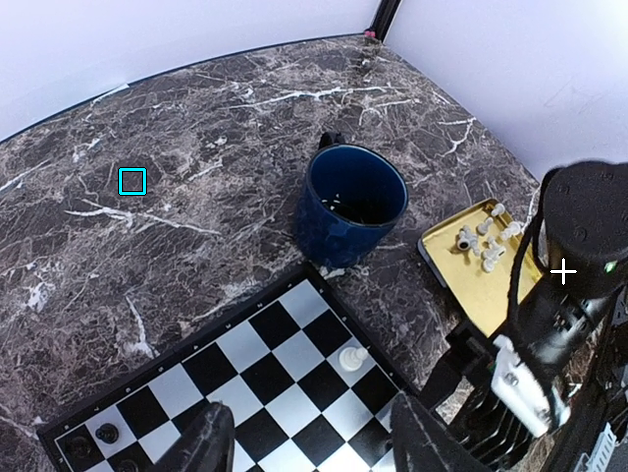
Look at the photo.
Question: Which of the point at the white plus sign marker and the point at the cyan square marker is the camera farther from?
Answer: The point at the cyan square marker.

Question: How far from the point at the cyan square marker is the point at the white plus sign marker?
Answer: Approx. 37.6 cm.

